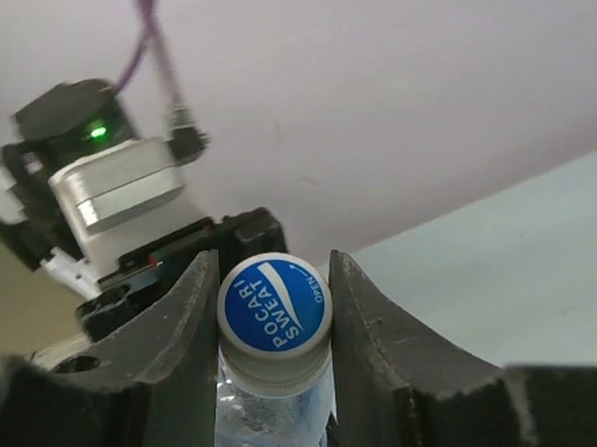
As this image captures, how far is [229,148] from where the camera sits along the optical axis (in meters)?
0.793

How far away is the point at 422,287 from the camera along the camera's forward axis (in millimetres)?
728

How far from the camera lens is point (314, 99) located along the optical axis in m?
0.762

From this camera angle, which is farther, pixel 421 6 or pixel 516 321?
pixel 421 6

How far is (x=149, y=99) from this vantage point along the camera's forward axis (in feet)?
2.419

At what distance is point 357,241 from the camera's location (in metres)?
0.907

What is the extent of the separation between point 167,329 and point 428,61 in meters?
0.728

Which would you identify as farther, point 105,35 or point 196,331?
point 105,35

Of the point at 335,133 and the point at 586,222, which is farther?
the point at 335,133

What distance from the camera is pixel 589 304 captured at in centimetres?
59.9

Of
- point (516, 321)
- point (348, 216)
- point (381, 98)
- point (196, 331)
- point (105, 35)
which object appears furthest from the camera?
point (348, 216)

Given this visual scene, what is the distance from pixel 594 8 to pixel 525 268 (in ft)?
1.226

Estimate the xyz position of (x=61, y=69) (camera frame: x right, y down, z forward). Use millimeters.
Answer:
(-324, -211, 705)

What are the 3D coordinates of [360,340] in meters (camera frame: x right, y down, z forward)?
(0.010, 0.019, 0.088)

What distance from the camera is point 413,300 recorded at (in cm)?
71.7

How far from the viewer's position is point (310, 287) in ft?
0.375

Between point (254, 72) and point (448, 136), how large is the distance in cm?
31.0

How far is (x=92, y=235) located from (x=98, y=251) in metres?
0.011

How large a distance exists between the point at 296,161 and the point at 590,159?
43.0cm

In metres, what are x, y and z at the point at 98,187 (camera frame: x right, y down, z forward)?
(-0.079, -0.014, 0.207)

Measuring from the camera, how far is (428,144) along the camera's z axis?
2.677 feet

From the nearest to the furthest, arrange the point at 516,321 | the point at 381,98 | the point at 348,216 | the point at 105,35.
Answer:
the point at 516,321, the point at 105,35, the point at 381,98, the point at 348,216

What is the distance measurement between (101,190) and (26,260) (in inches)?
16.76
